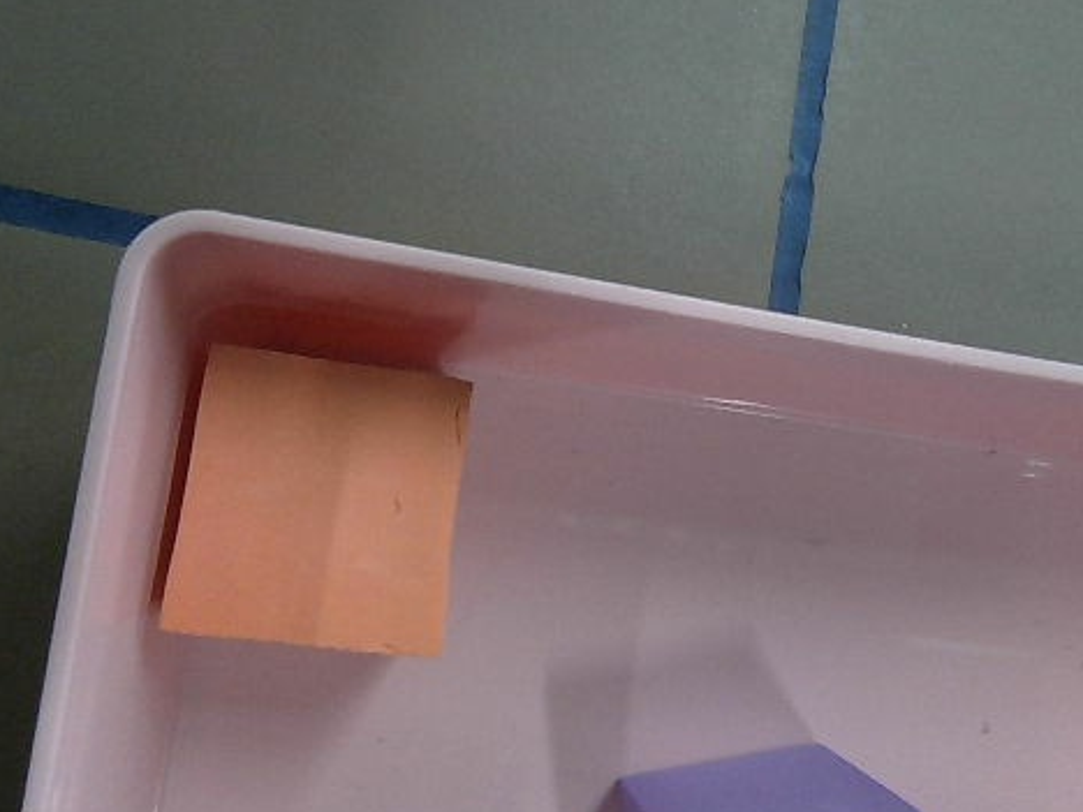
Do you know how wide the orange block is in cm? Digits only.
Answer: 5.9
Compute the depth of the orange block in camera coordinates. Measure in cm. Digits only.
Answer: 24.1
